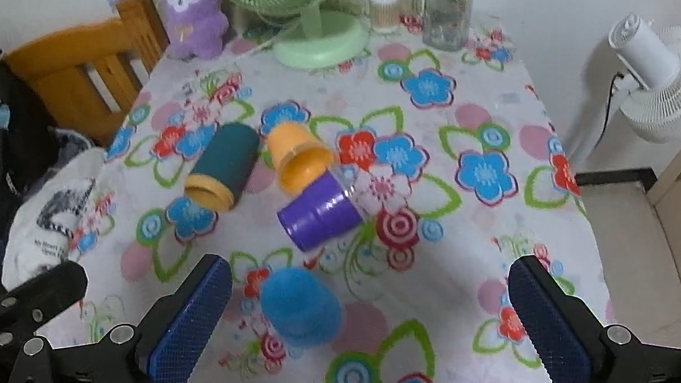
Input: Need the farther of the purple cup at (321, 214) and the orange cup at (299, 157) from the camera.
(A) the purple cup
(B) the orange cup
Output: B
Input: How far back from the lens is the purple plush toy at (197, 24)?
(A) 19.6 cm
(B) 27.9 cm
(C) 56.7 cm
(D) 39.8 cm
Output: C
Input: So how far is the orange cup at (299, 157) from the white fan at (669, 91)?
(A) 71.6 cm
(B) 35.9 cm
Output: A
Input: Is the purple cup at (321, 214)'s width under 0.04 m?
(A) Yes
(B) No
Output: B
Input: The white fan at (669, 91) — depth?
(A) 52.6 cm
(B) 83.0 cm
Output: A
